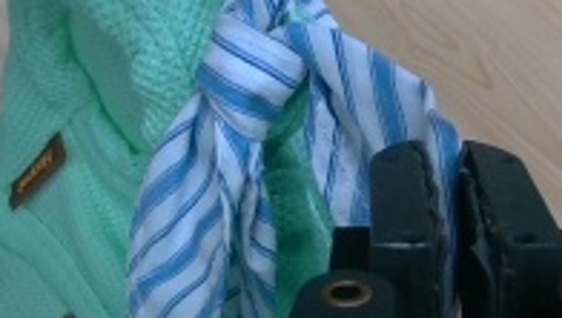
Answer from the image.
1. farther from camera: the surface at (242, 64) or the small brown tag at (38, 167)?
the small brown tag at (38, 167)
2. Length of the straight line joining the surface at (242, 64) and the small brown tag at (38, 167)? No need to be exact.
5 inches
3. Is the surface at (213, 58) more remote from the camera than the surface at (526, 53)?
no
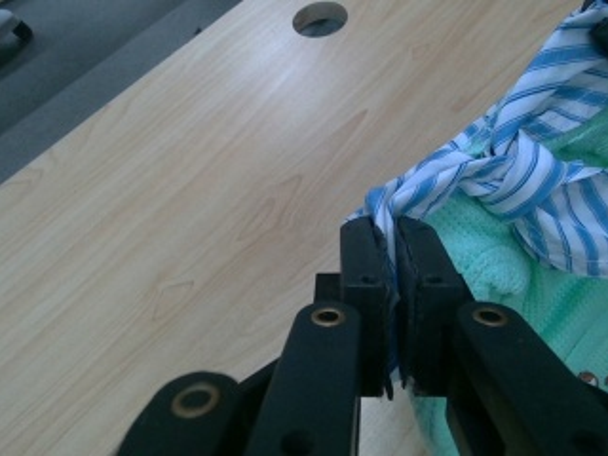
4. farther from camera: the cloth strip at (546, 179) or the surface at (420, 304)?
the cloth strip at (546, 179)
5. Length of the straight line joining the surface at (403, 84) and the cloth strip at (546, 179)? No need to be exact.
9 inches
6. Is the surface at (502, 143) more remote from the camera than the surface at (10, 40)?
no
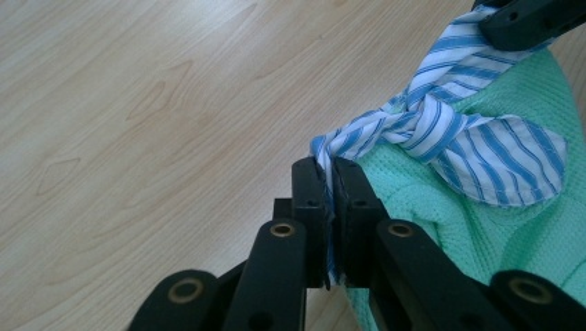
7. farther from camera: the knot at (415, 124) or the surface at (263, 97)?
the surface at (263, 97)
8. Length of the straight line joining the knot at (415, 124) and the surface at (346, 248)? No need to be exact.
2 inches
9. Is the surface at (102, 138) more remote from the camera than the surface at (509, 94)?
yes
